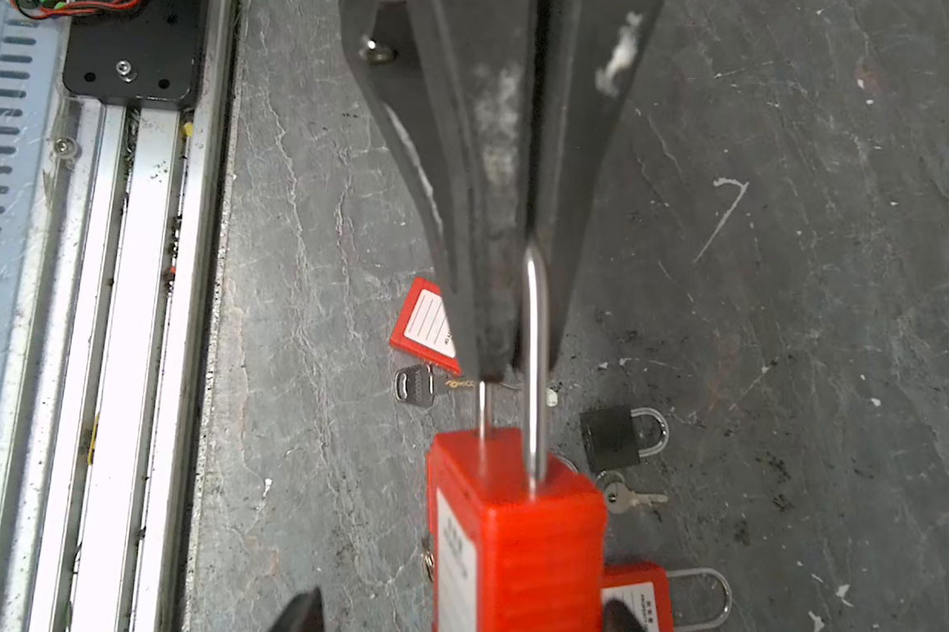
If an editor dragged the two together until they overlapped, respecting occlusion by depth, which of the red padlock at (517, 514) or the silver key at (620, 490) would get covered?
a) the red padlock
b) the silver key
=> b
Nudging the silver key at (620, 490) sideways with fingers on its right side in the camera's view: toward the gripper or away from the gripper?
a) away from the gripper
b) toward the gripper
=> b
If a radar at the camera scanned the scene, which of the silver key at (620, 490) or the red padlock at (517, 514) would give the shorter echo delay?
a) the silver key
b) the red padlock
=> b
